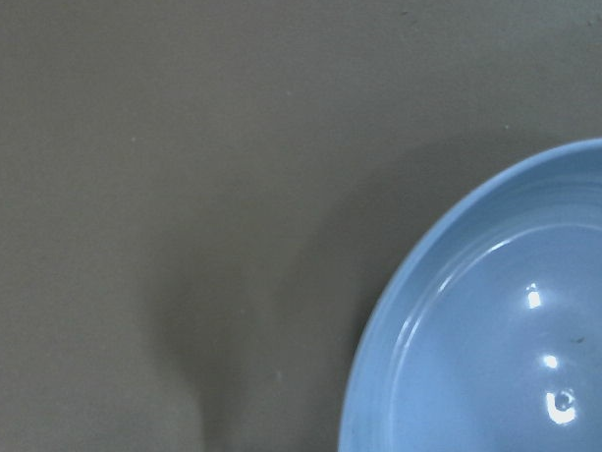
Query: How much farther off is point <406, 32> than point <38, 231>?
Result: 2.2 centimetres
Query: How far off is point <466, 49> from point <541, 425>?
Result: 14.0 centimetres
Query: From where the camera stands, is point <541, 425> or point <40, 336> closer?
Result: point <40, 336>
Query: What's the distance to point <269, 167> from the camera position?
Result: 15.4 centimetres
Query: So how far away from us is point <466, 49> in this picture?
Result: 16.7 centimetres
